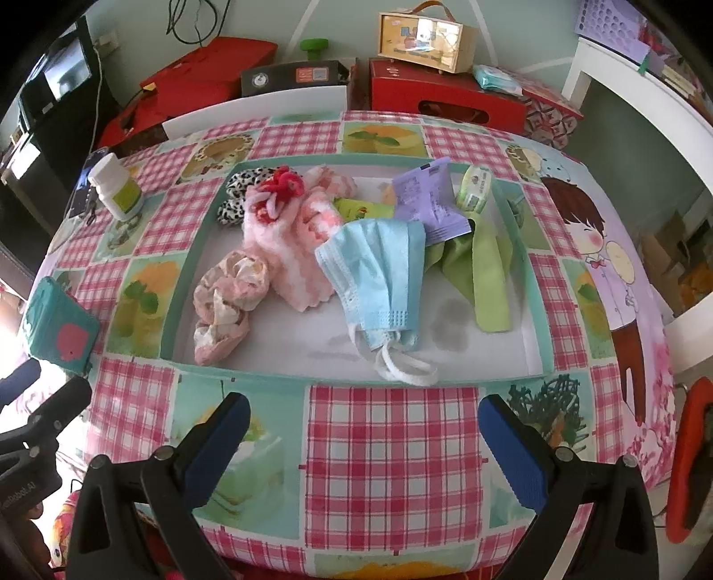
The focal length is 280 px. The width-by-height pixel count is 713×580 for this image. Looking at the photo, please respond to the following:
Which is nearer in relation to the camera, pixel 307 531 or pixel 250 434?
pixel 307 531

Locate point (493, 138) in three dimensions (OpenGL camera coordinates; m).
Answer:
(0.212, 0.282, -0.337)

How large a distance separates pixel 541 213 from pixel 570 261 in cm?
7.5

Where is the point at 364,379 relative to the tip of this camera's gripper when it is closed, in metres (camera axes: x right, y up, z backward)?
(0.001, -0.009, -0.057)

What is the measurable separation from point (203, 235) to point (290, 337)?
13.4 centimetres

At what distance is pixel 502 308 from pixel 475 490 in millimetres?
138

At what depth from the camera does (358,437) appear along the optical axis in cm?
17.1

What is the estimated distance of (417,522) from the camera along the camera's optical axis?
0.142 metres

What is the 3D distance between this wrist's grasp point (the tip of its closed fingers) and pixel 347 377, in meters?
0.059

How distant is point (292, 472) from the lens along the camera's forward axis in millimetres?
159

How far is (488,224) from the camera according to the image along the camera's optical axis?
0.597ft

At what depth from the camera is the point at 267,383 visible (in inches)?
7.37

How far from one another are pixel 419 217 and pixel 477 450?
0.564ft

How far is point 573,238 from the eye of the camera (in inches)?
9.89

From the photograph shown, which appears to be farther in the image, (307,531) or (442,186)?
(442,186)

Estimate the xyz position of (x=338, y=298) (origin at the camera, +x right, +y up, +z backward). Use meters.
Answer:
(-0.018, 0.013, -0.213)

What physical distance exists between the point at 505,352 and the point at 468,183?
5.37 inches

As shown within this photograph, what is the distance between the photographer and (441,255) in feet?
0.647

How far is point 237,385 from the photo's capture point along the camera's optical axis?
0.613 ft

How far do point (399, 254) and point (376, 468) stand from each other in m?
0.143

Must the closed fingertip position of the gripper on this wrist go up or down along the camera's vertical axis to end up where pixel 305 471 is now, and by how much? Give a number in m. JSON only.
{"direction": "down", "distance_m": 0.069}

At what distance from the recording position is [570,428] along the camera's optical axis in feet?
0.538

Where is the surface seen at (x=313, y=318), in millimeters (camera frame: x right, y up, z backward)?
(-36, -3, -206)

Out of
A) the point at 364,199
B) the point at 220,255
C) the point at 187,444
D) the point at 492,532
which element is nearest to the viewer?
the point at 187,444

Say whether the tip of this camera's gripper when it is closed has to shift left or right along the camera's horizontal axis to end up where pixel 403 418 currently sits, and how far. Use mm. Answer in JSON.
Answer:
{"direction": "right", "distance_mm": 28}

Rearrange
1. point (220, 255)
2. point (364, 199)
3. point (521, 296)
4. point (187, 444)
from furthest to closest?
1. point (364, 199)
2. point (220, 255)
3. point (521, 296)
4. point (187, 444)

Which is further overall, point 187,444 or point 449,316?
point 449,316
